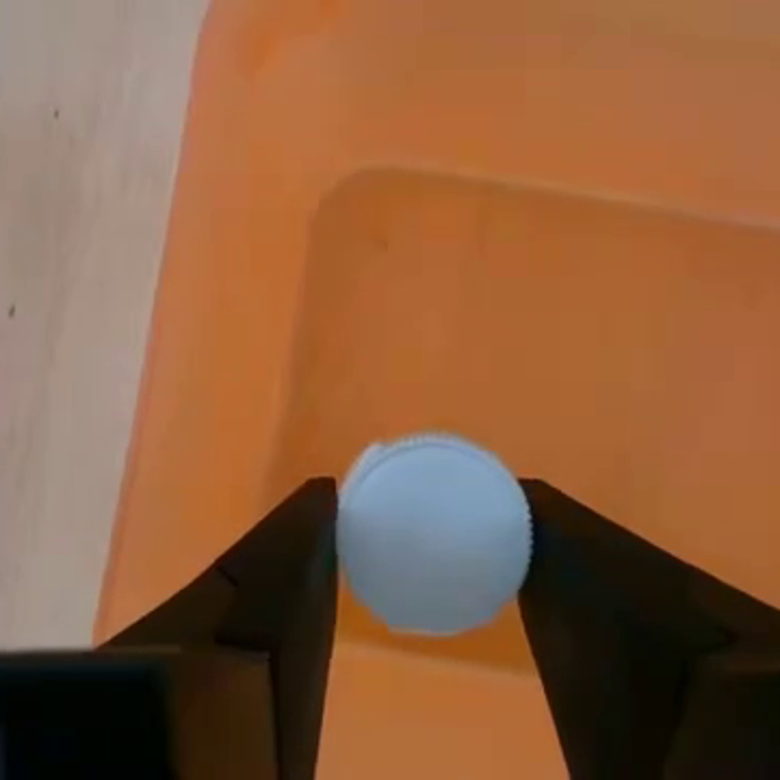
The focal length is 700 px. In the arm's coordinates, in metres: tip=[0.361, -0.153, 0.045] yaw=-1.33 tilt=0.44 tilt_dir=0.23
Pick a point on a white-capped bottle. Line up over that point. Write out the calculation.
White-capped bottle: pixel (434, 534)
Where the gripper would land: (424, 519)
Gap right in the image ~ -0.001 m
Gap up in the image ~ 0.000 m
Image right, in the arm's axes = (cos(yaw), sin(yaw)) = (cos(-1.33), sin(-1.33)) = (0.238, -0.971)
Image up, in the arm's axes = (-sin(yaw), cos(yaw)) = (0.971, 0.238)
Move = gap right * image right + gap up * image up = -0.001 * (0.238, -0.971) + 0.000 * (0.971, 0.238) = (0.000, 0.001) m
Goal = tip + move = (0.361, -0.153) + (0.000, 0.001) = (0.361, -0.152) m
Distance to move = sqrt(0.000**2 + 0.001**2) = 0.001 m
Lined up before the move (within 0.02 m)? 0.001 < 0.02, so yes
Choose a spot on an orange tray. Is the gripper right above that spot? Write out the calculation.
Orange tray: pixel (245, 258)
Where the gripper would land: (424, 519)
Gap right in the image ~ -0.036 m
Gap up in the image ~ 0.057 m
Image right, in the arm's axes = (cos(yaw), sin(yaw)) = (cos(-1.33), sin(-1.33)) = (0.238, -0.971)
Image up, in the arm's axes = (-sin(yaw), cos(yaw)) = (0.971, 0.238)
Move = gap right * image right + gap up * image up = -0.036 * (0.238, -0.971) + 0.057 * (0.971, 0.238) = (0.047, 0.049) m
Goal = tip + move = (0.361, -0.153) + (0.047, 0.049) = (0.408, -0.104) m
Distance to move = sqrt(0.047**2 + 0.049**2) = 0.068 m
Lined up (within 0.02 m)? 0.068 >= 0.02, so no
